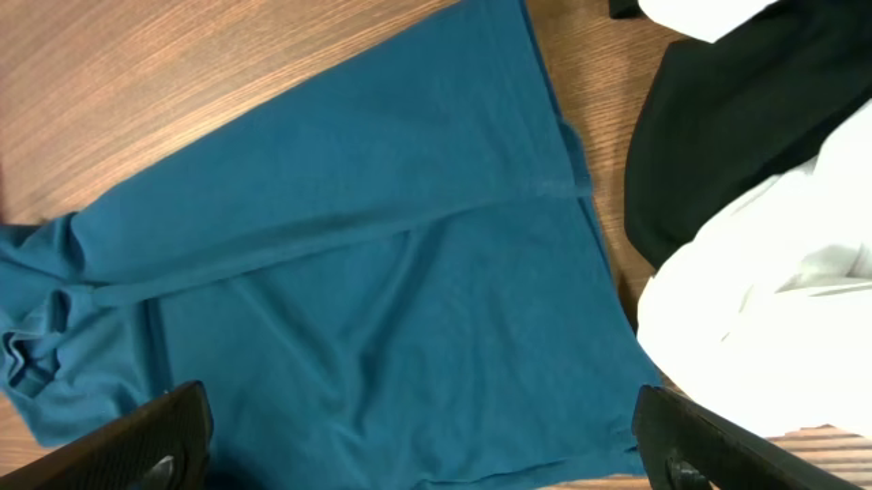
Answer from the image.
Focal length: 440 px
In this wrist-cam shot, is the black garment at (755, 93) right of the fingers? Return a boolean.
true

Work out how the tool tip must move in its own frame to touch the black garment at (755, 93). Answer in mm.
right by 158 mm, up by 49 mm, forward by 156 mm

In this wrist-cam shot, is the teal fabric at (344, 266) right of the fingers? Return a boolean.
false

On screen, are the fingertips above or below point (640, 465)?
above

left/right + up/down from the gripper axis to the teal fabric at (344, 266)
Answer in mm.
left by 73 mm, down by 94 mm

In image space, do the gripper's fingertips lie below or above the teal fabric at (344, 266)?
below

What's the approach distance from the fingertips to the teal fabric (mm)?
247 mm

